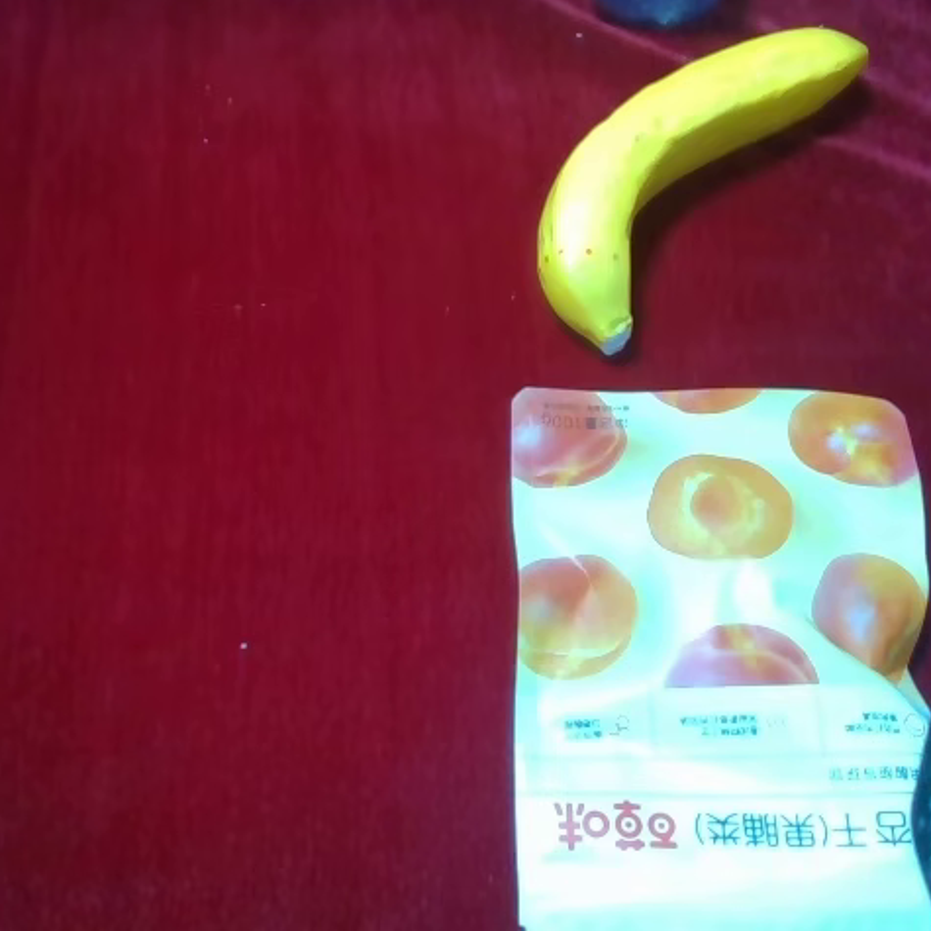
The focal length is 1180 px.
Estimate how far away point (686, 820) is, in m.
0.343
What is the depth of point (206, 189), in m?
0.477
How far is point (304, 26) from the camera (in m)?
0.527
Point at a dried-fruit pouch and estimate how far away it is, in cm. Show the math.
Pixel: (714, 639)
Endpoints: (518, 662), (908, 657)
Size in the image = √((908 − 518)² + (662 − 657)²) = 390 px
Physical size ≈ 12.0 cm
Distance = focal length × physical size ÷ size in the image = 1180 × 12.0 ÷ 390 = 36.3 cm
